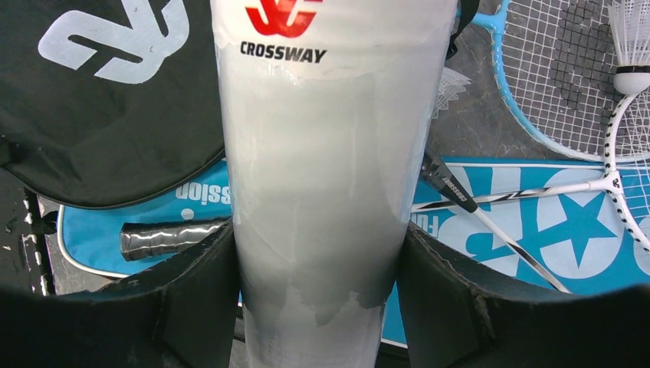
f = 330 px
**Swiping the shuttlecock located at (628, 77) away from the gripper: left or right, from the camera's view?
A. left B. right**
B

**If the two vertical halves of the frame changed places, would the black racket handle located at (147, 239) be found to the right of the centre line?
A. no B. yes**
B

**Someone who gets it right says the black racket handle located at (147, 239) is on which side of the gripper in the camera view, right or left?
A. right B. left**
B

